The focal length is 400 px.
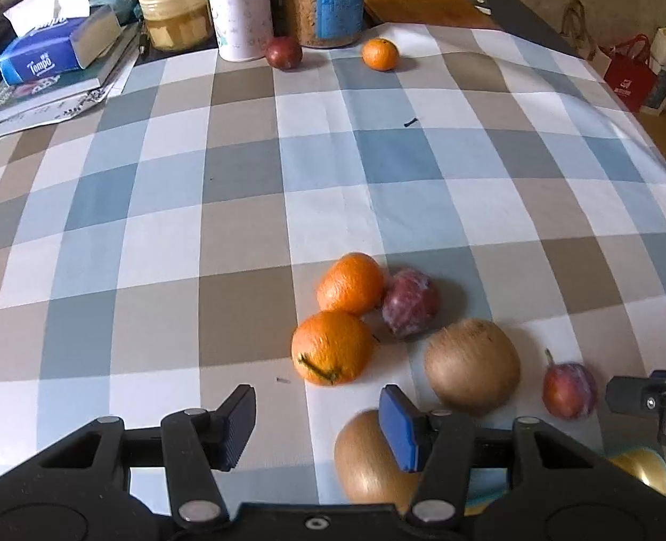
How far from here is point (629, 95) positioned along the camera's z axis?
1.562 metres

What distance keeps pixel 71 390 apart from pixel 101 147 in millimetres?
236

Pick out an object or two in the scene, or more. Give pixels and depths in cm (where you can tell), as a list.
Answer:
- bottle [238,5]: 33.3 cm
- stemmed plum [569,390]: 19.6 cm
- purple plum [410,302]: 22.1 cm
- gold tray [645,468]
- dark plum [283,52]: 36.0 cm
- small orange [380,54]: 36.5 cm

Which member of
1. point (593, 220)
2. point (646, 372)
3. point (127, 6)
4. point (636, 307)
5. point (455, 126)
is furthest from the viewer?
point (127, 6)

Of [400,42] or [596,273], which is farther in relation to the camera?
[400,42]

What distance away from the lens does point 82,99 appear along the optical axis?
374 millimetres

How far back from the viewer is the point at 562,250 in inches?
10.95

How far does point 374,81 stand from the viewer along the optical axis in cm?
37.4

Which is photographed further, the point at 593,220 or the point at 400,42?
the point at 400,42

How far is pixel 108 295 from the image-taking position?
0.824 feet

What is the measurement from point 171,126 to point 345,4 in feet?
0.730

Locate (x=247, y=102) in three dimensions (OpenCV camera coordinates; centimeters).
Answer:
(-8.1, -16.3, 35.4)

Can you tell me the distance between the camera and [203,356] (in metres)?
0.232

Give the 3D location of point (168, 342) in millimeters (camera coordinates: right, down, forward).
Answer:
(-105, 45, 236)

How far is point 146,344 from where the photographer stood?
235 mm

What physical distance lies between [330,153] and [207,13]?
272 millimetres

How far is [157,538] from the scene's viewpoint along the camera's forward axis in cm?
4.7

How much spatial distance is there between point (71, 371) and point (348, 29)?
0.425 metres
